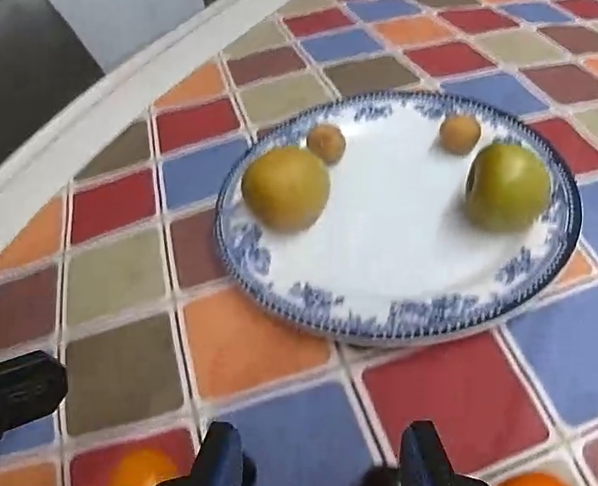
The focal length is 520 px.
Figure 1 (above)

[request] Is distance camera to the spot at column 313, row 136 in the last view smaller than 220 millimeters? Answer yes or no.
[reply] no
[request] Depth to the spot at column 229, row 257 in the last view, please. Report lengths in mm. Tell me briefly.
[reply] 293 millimeters from the camera.
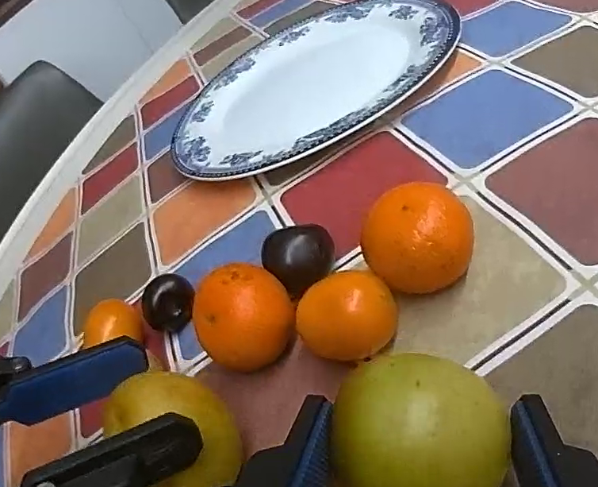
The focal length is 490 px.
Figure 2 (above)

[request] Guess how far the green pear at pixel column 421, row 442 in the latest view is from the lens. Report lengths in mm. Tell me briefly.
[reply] Around 98 millimeters.
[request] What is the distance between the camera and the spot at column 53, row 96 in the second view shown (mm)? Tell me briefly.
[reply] Approximately 891 millimeters.
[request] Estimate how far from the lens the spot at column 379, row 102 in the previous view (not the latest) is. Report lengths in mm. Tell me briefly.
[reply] Close to 382 millimeters.
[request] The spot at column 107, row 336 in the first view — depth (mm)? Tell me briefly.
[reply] Somewhere near 285 millimeters.
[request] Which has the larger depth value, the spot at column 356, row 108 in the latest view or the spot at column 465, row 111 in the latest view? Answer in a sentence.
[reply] The spot at column 356, row 108 in the latest view is further away.
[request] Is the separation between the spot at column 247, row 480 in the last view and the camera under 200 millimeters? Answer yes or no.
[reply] yes
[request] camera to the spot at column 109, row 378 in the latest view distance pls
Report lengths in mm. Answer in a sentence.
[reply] I'd say 163 millimeters.
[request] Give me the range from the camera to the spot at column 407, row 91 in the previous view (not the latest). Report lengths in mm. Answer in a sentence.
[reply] I'd estimate 382 millimeters.
